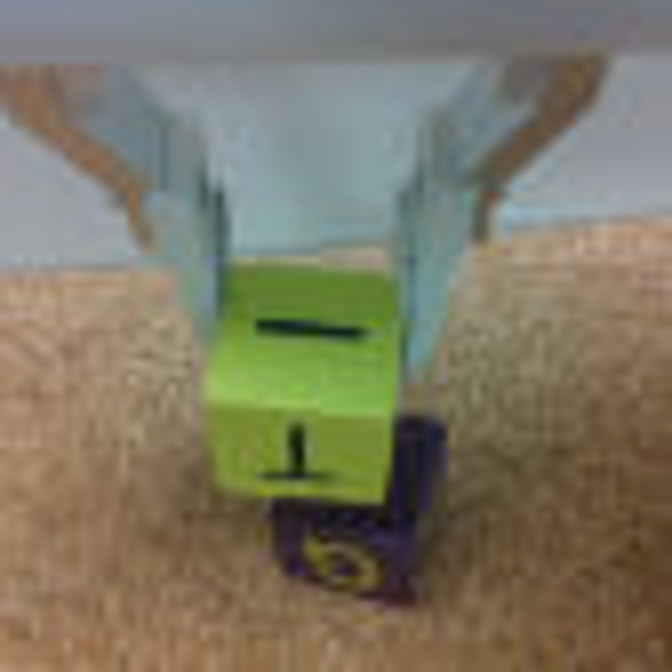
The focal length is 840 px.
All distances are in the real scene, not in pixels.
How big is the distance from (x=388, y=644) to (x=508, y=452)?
0.065 meters

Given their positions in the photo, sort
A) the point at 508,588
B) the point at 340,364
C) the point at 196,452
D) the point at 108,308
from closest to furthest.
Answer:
the point at 340,364 < the point at 508,588 < the point at 196,452 < the point at 108,308

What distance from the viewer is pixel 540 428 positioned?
0.801 feet

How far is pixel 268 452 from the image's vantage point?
180 millimetres

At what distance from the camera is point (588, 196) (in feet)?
0.958

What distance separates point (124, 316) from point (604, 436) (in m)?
0.160

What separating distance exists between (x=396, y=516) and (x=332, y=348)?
1.78 inches

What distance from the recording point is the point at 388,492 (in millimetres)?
196

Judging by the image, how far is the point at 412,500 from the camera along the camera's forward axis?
0.193 metres

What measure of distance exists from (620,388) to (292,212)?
122 millimetres

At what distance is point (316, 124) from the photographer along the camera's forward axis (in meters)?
0.265

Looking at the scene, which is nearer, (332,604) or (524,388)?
(332,604)

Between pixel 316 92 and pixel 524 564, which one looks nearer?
pixel 524 564

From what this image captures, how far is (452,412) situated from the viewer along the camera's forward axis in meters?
0.250

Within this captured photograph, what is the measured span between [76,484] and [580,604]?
142 millimetres

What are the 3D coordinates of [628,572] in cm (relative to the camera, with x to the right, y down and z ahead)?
(7.2, 5.9, 21.4)

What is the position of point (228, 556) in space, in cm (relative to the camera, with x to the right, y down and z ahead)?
(-3.1, 5.8, 22.5)

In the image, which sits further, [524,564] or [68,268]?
[68,268]

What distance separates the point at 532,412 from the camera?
248 millimetres

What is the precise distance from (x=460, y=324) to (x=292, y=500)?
0.101 meters

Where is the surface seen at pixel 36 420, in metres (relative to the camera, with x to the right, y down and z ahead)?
(-0.095, 0.026, 0.261)

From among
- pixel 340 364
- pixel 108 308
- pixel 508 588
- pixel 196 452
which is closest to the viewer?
pixel 340 364

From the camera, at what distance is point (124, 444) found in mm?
252
